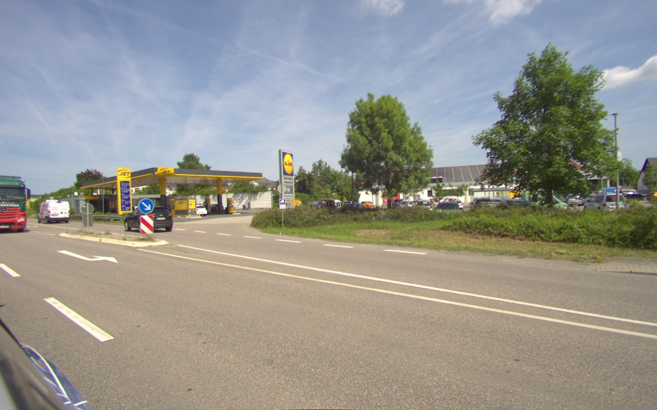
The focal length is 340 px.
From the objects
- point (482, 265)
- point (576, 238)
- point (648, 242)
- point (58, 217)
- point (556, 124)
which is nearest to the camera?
point (482, 265)

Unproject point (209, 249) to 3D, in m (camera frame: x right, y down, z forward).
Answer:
(-4.24, 1.65, 12.77)

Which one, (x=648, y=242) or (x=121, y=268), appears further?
(x=648, y=242)

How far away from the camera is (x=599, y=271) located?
7.18 meters

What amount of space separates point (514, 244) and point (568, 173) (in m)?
7.56

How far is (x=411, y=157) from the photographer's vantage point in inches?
770

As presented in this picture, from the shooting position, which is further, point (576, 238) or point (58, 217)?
point (58, 217)

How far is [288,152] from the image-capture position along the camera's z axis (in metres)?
29.5

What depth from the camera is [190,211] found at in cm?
4106

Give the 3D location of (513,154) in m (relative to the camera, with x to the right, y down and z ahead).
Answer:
(10.73, -2.70, 19.27)

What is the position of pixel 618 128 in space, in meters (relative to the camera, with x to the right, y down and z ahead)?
(15.20, -3.78, 17.58)

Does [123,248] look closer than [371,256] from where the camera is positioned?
No

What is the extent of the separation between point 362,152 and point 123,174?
106 feet

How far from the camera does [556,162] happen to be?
17.8 meters

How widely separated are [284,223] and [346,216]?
4150 mm

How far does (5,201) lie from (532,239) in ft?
104

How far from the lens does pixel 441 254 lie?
10318 millimetres

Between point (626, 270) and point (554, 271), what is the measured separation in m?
1.32

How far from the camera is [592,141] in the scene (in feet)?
55.3

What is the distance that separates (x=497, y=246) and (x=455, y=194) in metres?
44.3

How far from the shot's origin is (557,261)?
8.51m

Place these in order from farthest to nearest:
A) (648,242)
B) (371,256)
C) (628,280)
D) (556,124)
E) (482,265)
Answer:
(556,124), (648,242), (371,256), (482,265), (628,280)

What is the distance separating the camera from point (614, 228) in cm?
1195
